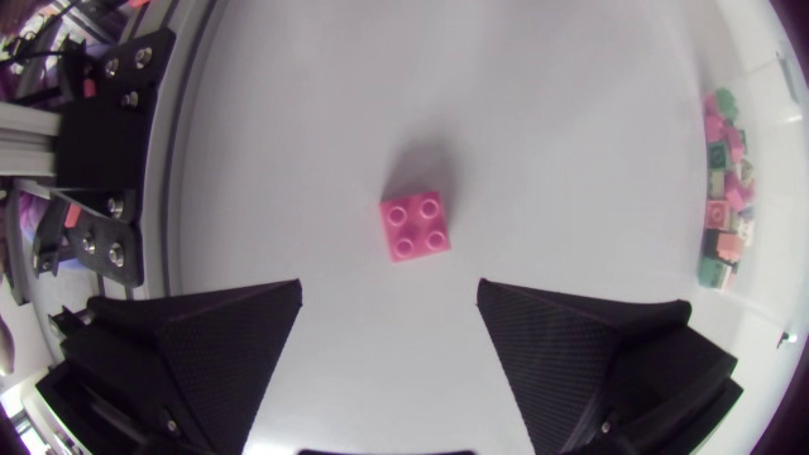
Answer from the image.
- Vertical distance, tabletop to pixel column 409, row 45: 0 mm
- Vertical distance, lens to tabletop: 161 mm
